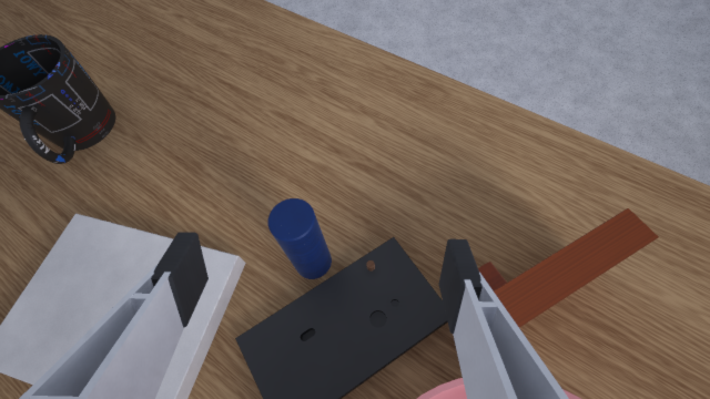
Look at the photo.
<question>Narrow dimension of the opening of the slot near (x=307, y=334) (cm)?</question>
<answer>0.7</answer>
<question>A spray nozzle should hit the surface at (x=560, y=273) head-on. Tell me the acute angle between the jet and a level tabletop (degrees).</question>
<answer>90</answer>
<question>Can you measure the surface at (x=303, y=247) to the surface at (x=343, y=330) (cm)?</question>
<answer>7.9</answer>
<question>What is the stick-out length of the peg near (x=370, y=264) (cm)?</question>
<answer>0.7</answer>
